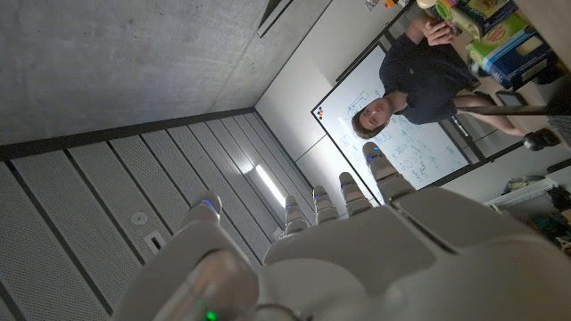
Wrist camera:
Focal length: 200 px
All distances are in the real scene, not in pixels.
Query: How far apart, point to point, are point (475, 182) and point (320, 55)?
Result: About 1.78 m.
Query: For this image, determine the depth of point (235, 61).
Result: Depth: 1.63 m.
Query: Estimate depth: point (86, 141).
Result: It's about 1.22 m away.
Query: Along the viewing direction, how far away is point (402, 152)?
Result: The camera is 1.71 m from point (402, 152).
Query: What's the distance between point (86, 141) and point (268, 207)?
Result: About 1.35 m.
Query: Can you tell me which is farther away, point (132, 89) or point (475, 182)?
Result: I think point (475, 182).
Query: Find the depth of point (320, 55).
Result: I'd say 2.06 m.
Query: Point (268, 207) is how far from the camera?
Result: Close to 1.90 m.
